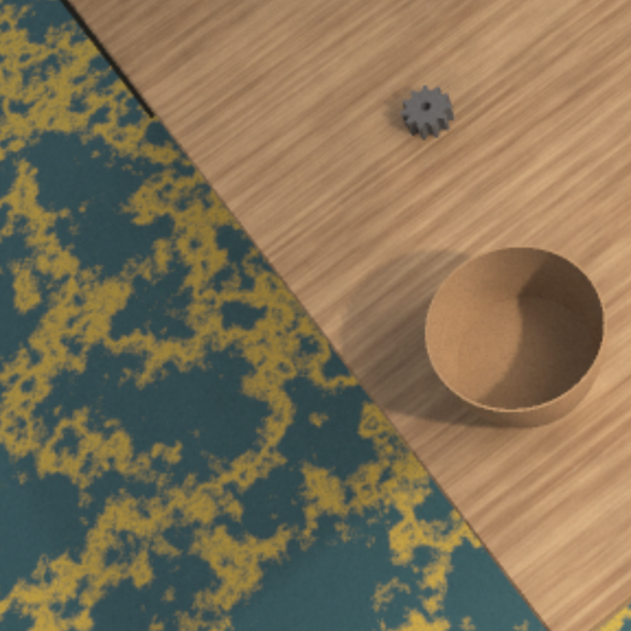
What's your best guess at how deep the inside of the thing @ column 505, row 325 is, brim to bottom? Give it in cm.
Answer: Approximately 5.5 cm
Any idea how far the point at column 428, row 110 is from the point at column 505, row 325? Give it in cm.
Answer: Approximately 17.9 cm
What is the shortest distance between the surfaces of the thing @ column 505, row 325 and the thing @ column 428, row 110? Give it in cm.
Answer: Approximately 14.0 cm
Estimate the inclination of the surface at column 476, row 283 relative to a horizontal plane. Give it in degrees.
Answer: Approximately 82 degrees
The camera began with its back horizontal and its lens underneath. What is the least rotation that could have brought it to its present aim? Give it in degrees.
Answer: Approximately 30 degrees
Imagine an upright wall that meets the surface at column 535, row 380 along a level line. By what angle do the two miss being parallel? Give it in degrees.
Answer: Approximately 90 degrees
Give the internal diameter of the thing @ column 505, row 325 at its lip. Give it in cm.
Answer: Approximately 10.6 cm
